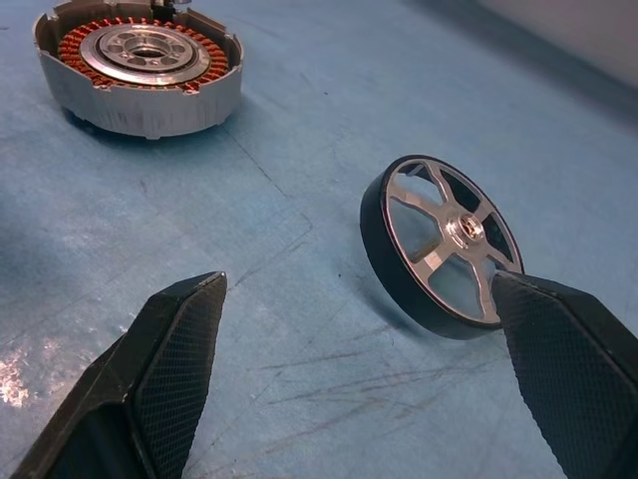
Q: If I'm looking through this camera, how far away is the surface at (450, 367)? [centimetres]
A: 15.9 centimetres
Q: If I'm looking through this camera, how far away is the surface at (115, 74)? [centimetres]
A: 17.8 centimetres
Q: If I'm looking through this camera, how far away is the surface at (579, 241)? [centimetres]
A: 23.5 centimetres
